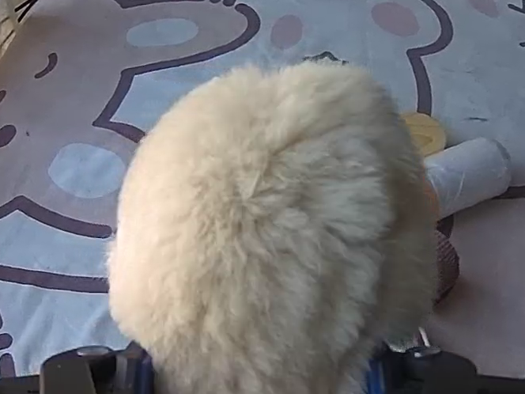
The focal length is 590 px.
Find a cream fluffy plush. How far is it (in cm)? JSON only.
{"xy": [275, 245], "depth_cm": 11.1}
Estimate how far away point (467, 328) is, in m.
0.350
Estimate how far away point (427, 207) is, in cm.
13.1
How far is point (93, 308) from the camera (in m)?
0.367
